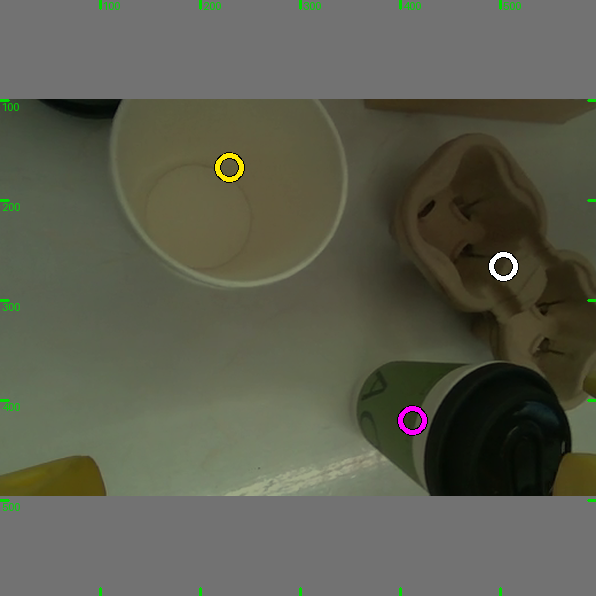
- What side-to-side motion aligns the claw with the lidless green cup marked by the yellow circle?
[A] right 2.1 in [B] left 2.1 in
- [B]
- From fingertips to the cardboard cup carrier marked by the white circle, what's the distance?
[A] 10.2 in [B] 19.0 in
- [A]
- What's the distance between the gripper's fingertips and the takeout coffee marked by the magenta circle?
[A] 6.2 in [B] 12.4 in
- [A]
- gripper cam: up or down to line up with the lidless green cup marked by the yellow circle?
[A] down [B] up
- [B]
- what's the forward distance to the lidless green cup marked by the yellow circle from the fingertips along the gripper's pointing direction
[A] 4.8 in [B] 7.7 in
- [B]
